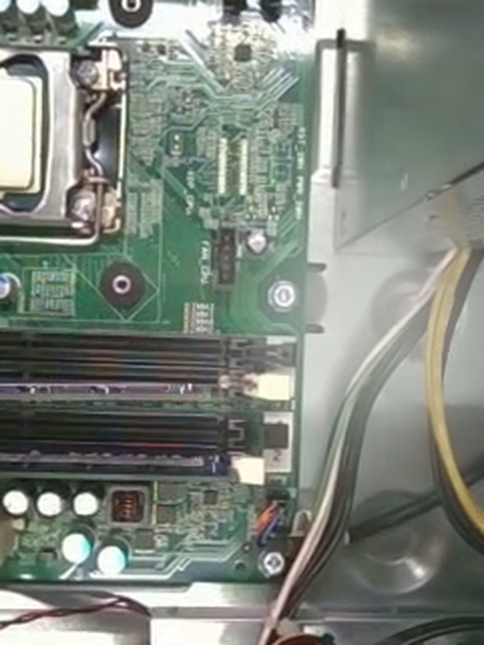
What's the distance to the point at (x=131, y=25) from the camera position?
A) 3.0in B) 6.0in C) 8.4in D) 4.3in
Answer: C) 8.4in
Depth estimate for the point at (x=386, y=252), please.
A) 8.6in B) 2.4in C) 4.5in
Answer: A) 8.6in
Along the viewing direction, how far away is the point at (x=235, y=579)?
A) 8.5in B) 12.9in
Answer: A) 8.5in
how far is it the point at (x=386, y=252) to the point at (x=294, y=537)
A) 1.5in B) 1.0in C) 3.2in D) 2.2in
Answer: C) 3.2in
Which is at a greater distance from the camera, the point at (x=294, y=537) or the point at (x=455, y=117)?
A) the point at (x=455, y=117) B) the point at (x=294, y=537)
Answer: B) the point at (x=294, y=537)
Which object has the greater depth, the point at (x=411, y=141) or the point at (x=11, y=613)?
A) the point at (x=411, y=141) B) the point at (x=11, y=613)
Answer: B) the point at (x=11, y=613)
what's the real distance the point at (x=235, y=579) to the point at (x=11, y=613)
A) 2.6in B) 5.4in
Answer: A) 2.6in
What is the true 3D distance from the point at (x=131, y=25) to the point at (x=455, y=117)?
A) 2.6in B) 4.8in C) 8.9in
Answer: B) 4.8in
